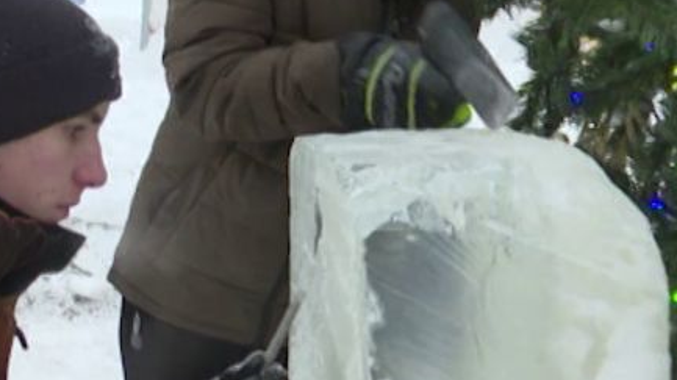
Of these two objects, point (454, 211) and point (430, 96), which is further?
point (430, 96)

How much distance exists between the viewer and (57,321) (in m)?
5.34

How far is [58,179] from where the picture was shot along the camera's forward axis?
1.54 m

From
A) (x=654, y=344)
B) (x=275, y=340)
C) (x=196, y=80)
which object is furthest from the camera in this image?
(x=196, y=80)

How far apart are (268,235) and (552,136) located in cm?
65

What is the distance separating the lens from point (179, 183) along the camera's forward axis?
6.82 feet

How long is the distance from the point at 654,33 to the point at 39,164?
30.6 inches

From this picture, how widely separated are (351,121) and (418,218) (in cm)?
87

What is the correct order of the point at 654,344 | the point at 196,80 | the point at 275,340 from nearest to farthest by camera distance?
1. the point at 654,344
2. the point at 275,340
3. the point at 196,80

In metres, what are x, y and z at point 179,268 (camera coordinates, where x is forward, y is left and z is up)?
(2.04, 0.28, -0.14)

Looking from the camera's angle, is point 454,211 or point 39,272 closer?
point 454,211

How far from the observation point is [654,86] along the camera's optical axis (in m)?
1.40

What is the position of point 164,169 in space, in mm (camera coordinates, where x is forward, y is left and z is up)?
(2097, 310, 36)

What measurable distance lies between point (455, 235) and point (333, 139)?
162mm

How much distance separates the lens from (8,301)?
158 centimetres

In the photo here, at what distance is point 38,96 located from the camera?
1.47 metres

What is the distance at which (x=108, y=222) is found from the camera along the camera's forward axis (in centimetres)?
643

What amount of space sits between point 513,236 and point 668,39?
1.54 ft

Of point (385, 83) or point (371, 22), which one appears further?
point (371, 22)

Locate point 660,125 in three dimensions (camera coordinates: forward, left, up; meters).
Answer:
(1.36, -0.36, 0.07)

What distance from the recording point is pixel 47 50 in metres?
1.47

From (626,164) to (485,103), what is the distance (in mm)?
201

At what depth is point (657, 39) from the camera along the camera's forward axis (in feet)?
4.01
